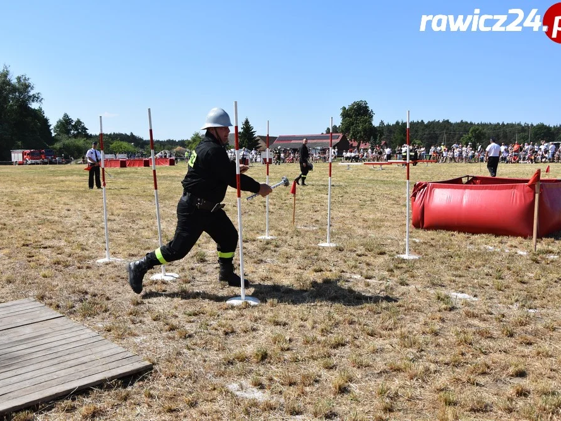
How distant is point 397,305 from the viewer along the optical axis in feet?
17.3

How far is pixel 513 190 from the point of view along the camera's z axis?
854 centimetres

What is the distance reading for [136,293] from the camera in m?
5.69

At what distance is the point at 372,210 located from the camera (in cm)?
1308

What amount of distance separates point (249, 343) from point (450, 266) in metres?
3.86

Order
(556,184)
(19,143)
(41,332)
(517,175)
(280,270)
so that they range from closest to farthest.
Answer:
(41,332), (280,270), (556,184), (517,175), (19,143)

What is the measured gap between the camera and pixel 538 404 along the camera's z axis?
10.3 ft

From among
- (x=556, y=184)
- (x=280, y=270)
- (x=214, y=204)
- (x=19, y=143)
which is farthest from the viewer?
(x=19, y=143)

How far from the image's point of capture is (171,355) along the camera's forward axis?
159 inches

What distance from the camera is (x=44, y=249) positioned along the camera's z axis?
8357 mm

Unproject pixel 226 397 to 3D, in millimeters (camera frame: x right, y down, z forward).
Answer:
(-378, 1299, 3317)

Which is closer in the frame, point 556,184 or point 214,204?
point 214,204

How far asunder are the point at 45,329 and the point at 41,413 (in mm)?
1445

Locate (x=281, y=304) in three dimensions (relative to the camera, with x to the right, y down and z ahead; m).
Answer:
(0.01, 1.05, 5.33)

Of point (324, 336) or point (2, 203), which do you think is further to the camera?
point (2, 203)

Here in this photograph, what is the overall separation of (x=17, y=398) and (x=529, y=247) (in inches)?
301

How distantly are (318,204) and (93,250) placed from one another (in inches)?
301

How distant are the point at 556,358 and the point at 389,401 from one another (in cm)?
160

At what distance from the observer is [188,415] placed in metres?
3.10

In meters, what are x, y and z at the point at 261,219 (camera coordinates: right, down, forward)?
(-0.46, 0.23, 11.58)

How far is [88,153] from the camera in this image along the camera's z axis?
18.1 m

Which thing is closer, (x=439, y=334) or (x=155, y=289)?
(x=439, y=334)

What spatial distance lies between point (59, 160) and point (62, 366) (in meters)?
67.2
